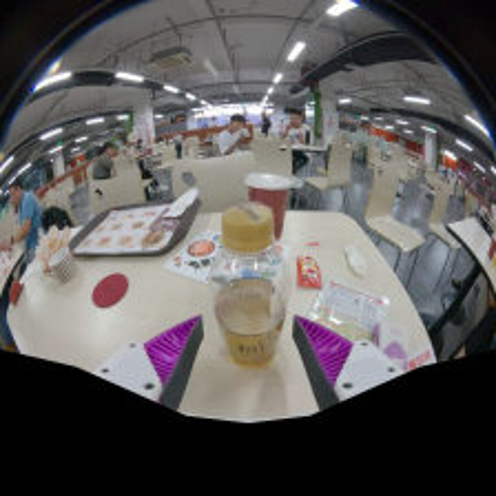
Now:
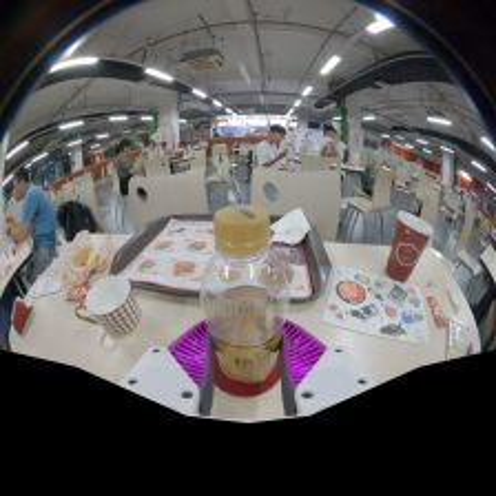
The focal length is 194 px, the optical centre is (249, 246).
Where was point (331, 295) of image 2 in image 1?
[181, 250]
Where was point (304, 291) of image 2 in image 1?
[159, 247]
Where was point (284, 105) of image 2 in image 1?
[259, 92]
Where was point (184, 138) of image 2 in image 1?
[161, 133]
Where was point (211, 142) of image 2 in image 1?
[185, 135]
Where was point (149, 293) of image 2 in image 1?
[83, 258]
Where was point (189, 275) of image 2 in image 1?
[104, 244]
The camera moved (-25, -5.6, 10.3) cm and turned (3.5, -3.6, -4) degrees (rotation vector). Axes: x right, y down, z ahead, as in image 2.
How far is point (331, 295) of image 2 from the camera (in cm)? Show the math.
Match in image 1: (181, 250)
Lens distortion: too large to triangulate
Depth by eye ≈ 28.9 cm
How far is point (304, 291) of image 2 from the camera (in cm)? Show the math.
Match in image 1: (159, 247)
Lens distortion: too large to triangulate
Depth by eye ≈ 29.4 cm
